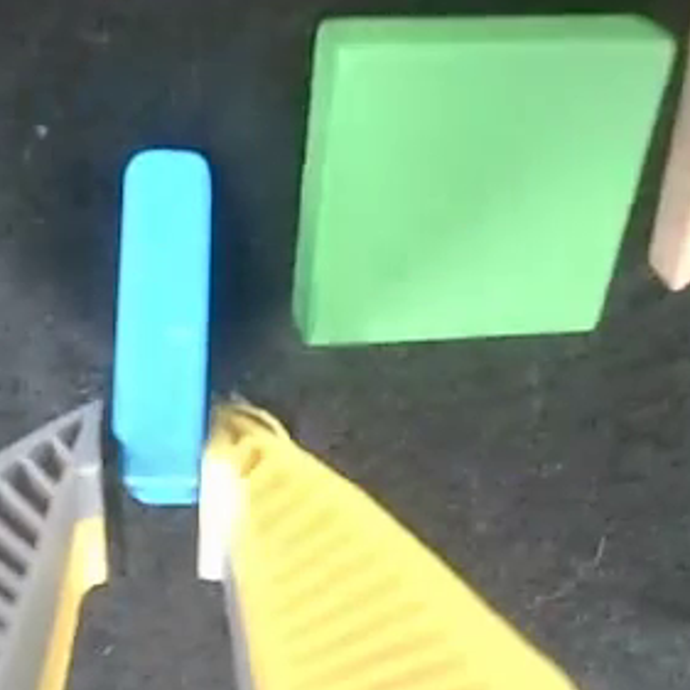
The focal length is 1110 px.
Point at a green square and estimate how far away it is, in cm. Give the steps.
Position in the image: (475, 153)
Edges: (303, 180), (637, 180)
Apparent size = 637 − 303 = 334 px
True size ≈ 3.6 cm
Depth = focal length × true size ÷ apparent size = 1110 × 3.6 ÷ 334 = 12.0 cm
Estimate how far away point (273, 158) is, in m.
0.120
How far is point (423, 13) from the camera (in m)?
0.114
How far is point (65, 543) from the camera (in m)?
0.106
